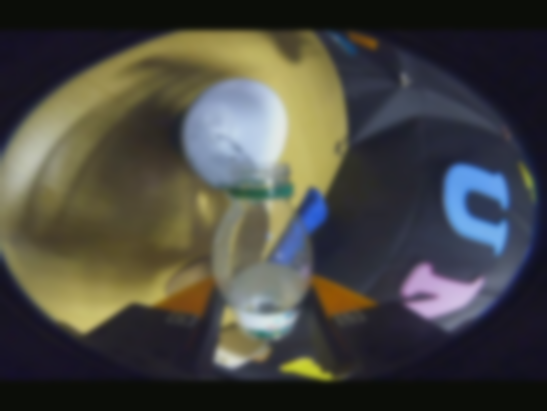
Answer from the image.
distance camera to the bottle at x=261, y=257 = 89 mm
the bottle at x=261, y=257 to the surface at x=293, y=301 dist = 44 mm
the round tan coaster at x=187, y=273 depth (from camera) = 161 mm
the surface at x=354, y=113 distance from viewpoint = 466 mm
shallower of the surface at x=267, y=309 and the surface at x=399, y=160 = the surface at x=267, y=309
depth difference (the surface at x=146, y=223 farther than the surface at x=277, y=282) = 20 mm
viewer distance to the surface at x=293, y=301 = 95 mm
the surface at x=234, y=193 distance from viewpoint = 88 mm
